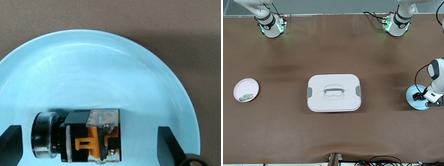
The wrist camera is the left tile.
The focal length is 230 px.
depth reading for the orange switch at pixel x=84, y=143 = 17 cm
